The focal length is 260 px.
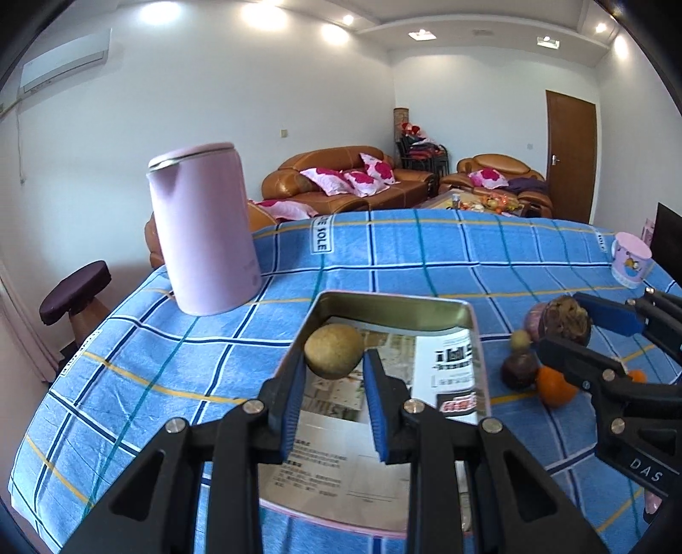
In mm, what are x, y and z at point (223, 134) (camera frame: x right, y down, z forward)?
(-972, -1391, 1847)

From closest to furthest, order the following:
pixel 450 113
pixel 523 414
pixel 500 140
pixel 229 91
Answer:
pixel 523 414 → pixel 229 91 → pixel 500 140 → pixel 450 113

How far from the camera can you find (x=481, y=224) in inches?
15.12

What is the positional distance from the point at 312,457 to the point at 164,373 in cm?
18.8

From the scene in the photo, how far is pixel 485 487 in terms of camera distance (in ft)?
0.15

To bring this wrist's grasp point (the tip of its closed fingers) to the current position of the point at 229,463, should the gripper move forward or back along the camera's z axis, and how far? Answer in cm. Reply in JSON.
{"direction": "back", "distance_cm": 7.7}

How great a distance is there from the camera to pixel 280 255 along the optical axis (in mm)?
422

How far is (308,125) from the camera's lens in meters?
2.50

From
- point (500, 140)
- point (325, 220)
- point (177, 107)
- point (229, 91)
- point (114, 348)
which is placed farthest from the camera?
point (500, 140)

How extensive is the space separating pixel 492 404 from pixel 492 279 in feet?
0.71

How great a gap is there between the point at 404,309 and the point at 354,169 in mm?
2919

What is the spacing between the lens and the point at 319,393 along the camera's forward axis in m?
0.21

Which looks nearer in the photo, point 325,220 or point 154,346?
point 154,346

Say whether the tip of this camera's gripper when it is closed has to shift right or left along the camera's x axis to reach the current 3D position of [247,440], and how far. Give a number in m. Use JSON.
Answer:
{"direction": "left", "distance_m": 0.025}

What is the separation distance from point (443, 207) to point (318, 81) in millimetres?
2242

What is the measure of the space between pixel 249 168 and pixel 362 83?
2.30 meters

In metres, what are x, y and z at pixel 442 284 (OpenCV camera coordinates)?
(0.148, -0.009, 0.335)

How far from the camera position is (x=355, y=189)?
2.32 metres

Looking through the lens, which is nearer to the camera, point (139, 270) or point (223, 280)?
point (223, 280)

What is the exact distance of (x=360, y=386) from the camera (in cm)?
21.5

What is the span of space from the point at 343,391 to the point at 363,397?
0.060 feet

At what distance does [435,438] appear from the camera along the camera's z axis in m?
0.06

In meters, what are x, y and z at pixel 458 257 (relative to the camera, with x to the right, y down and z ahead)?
(0.195, -0.054, 0.375)

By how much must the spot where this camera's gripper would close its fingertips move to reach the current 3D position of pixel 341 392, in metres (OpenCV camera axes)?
(0.007, 0.051, 0.080)

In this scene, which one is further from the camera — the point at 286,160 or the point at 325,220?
the point at 286,160

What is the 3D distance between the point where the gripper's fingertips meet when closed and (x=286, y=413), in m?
0.05

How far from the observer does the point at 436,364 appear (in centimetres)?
22.4
